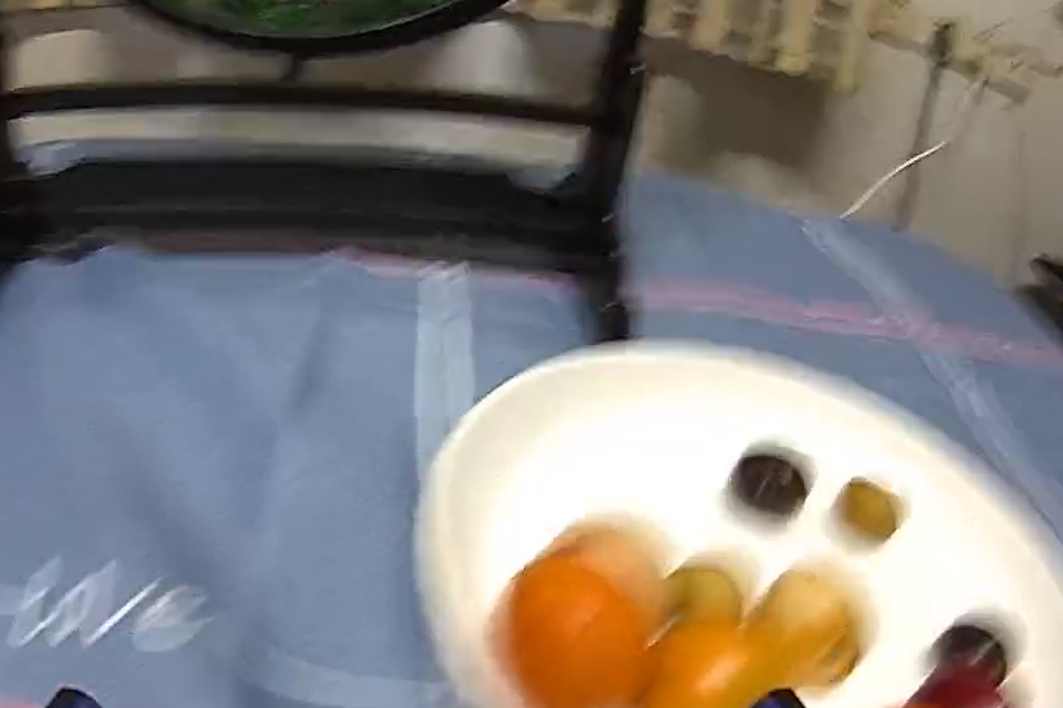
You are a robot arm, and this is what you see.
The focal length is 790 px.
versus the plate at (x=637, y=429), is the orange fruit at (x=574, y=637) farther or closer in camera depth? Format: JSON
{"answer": "closer"}

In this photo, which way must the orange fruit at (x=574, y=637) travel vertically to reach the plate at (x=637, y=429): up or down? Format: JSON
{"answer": "up"}

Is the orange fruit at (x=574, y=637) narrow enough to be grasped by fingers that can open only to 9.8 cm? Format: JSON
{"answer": true}

